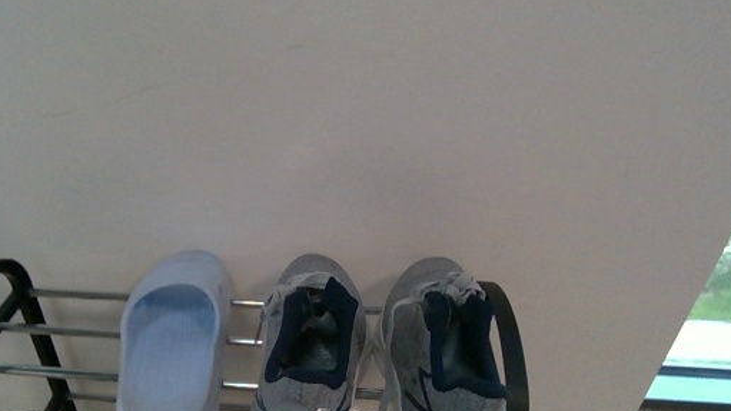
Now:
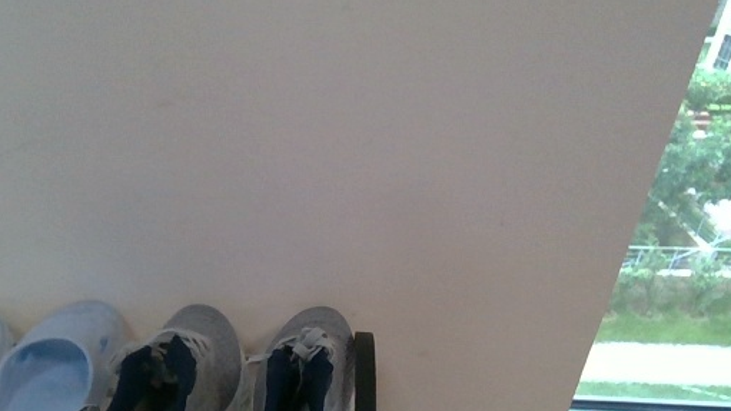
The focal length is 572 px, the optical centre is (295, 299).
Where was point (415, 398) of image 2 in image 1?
hidden
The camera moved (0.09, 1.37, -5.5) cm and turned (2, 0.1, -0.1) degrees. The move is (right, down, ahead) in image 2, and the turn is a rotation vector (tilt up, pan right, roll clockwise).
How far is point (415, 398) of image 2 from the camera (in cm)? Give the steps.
Match in image 1: hidden, so can't triangulate
Depth by eye ≈ 62.0 cm
